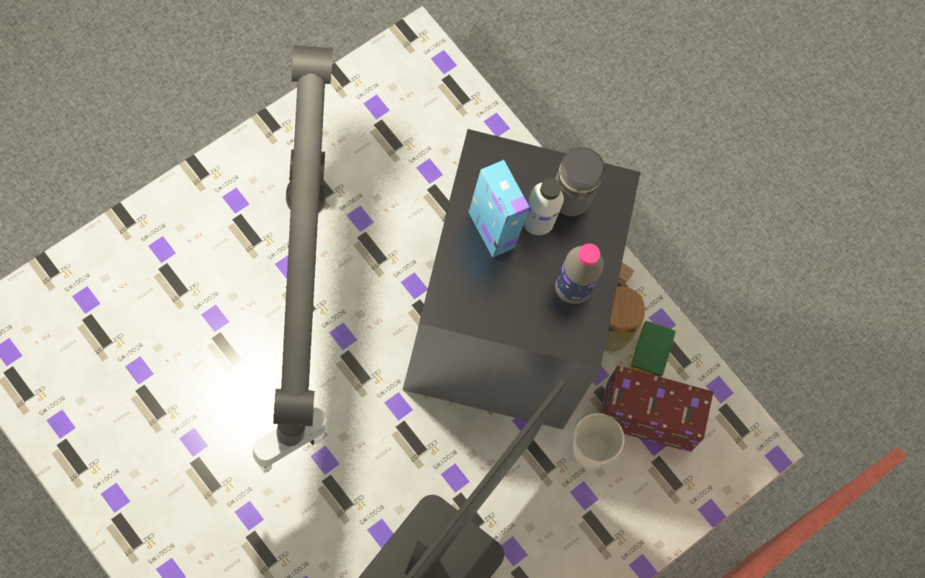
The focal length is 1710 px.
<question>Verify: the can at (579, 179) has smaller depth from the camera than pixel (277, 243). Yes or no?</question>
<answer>yes</answer>
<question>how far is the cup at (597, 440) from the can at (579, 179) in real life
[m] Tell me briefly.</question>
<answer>0.56 m or so.</answer>
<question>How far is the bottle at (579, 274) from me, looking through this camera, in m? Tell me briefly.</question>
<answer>Close to 2.51 m.</answer>
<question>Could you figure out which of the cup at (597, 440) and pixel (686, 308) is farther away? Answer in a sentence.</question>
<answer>That would be pixel (686, 308).</answer>
